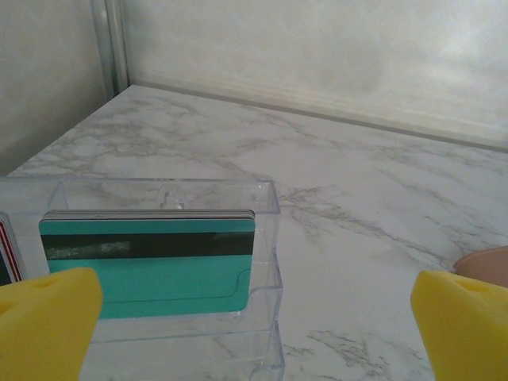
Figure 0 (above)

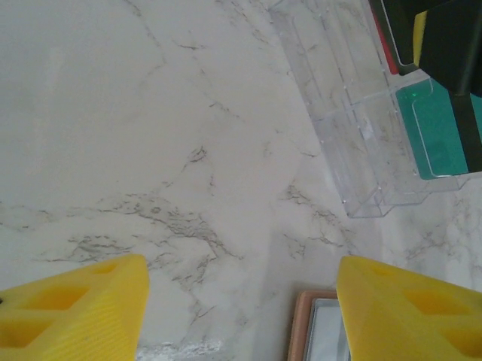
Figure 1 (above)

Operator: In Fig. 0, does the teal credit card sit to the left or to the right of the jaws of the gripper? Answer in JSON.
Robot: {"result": "left"}
